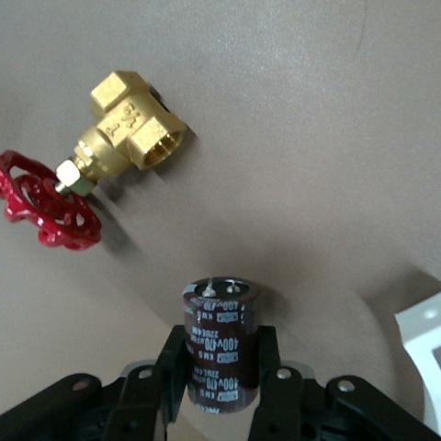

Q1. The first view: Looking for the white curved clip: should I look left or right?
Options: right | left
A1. right

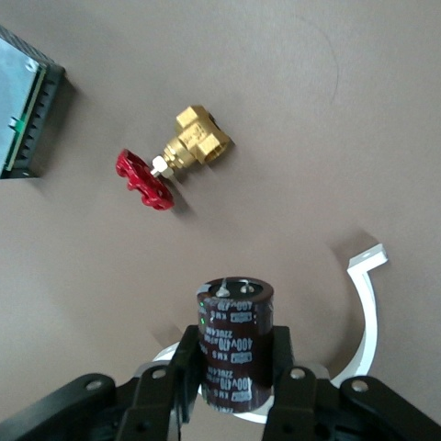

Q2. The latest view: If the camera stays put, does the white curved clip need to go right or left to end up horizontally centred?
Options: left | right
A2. left

